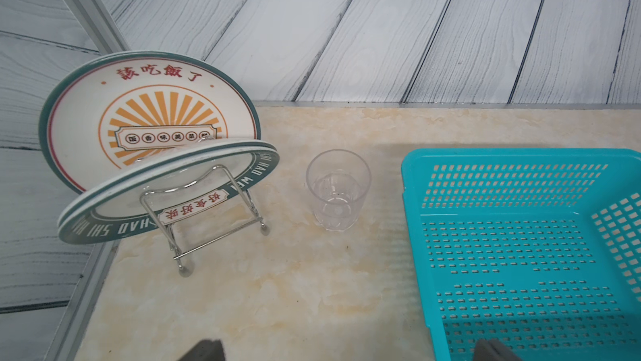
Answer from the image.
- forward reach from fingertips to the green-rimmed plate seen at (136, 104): 21.2 cm
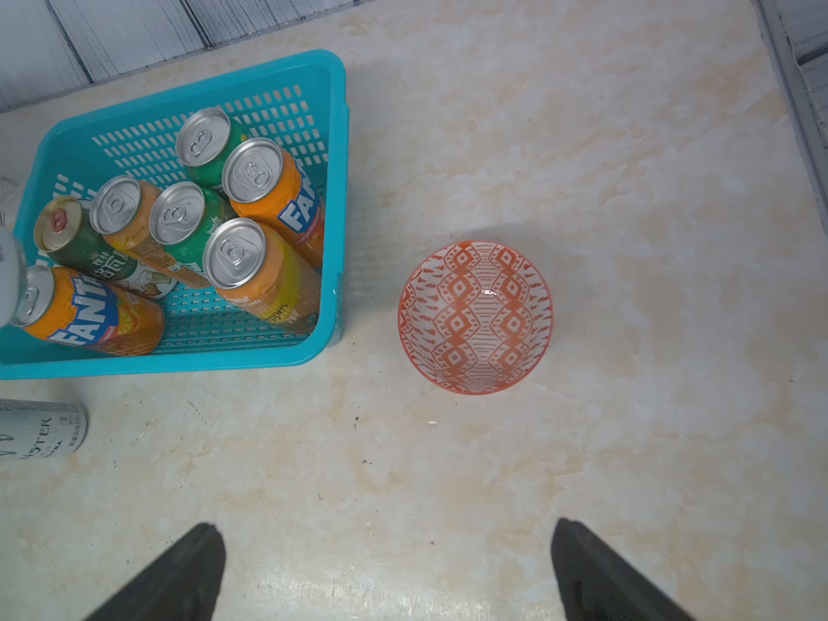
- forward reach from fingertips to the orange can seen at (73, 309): 21.4 cm
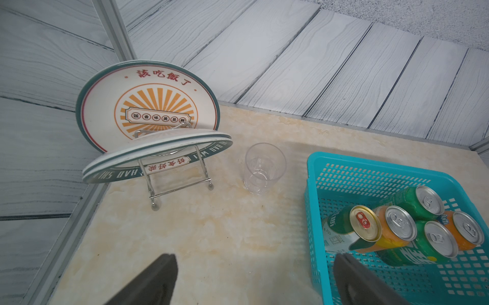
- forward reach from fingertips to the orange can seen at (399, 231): 13.2 cm
